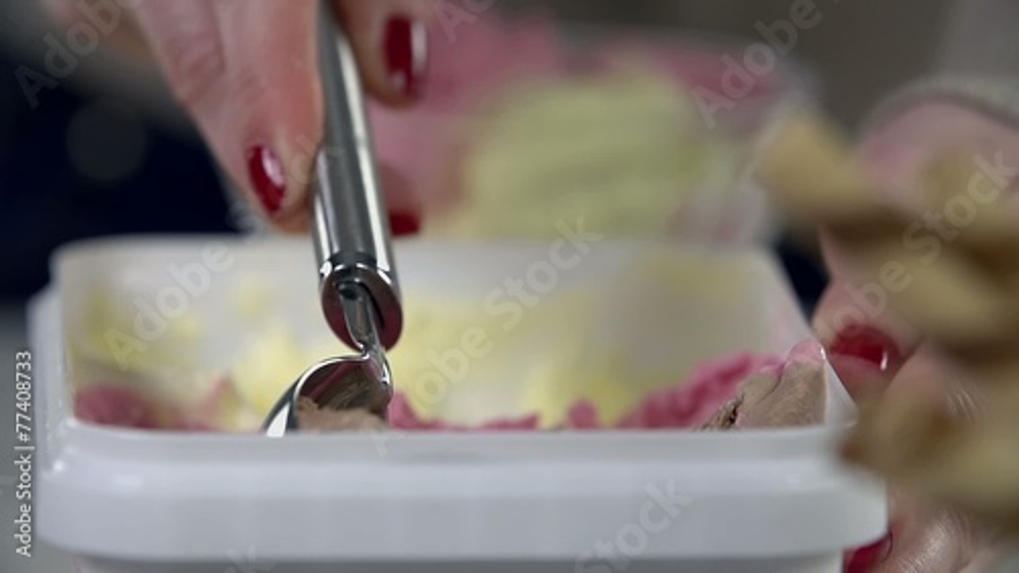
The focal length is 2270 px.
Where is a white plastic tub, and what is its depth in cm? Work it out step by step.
Position in the image: (441, 470)
Edge pixels: (43, 433), (881, 488)
Apparent size = √((881 - 43)² + (488 - 433)²) = 840 px
Real size ≈ 16.5 cm
Depth = focal length · real size / apparent size = 2270 · 16.5 / 840 = 44.6 cm
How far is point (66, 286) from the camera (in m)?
0.574
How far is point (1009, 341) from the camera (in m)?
0.427
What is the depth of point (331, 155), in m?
0.551
